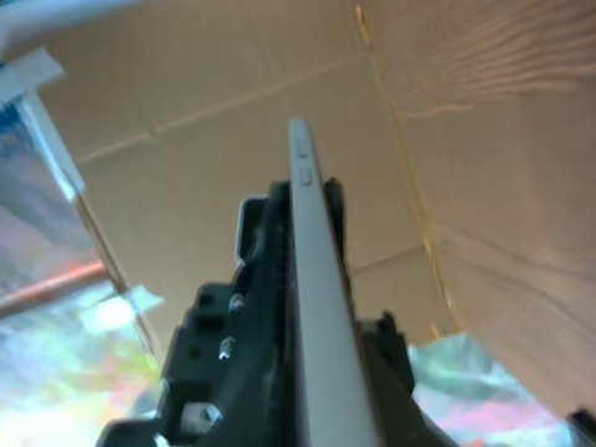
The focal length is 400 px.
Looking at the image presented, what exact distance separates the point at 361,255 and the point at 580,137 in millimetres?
505

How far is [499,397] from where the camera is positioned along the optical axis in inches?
34.79

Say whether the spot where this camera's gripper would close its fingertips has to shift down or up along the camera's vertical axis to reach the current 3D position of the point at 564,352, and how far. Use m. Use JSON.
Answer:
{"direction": "down", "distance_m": 0.117}

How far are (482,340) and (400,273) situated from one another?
0.19m

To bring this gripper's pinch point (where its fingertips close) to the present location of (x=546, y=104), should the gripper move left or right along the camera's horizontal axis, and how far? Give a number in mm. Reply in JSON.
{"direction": "right", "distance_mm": 218}

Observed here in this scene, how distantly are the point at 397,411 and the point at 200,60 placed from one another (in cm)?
73.8

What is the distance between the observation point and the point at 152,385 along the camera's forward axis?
826 mm

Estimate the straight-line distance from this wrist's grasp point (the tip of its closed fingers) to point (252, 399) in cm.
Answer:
2.9

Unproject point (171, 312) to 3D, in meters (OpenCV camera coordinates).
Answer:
(-0.247, 0.174, 0.794)

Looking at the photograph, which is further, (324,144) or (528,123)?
(324,144)

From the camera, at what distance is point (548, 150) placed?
0.37m

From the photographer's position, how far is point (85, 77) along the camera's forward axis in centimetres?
69.5

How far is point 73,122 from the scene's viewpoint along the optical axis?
708mm

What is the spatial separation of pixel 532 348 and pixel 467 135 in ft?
0.99

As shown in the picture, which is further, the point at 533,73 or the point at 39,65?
the point at 39,65

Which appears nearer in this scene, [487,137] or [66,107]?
[487,137]

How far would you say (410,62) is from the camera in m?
0.59

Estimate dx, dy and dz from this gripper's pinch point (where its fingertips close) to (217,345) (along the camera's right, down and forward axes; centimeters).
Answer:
(-3.4, 1.6, 7.1)

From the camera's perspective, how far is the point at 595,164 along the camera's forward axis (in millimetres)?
320

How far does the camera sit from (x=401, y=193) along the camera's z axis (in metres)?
0.78

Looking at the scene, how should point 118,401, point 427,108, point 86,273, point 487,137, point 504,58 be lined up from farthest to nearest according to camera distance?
point 118,401 > point 86,273 > point 427,108 > point 487,137 > point 504,58

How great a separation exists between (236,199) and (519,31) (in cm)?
52.9

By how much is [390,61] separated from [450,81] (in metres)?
0.19

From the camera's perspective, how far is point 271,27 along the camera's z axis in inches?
27.65

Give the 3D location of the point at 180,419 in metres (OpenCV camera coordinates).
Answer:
(-0.045, 0.075, 0.155)

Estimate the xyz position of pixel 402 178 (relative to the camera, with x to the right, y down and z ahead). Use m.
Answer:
(0.202, -0.087, 0.772)

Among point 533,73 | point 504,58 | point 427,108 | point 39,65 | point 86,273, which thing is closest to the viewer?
point 533,73
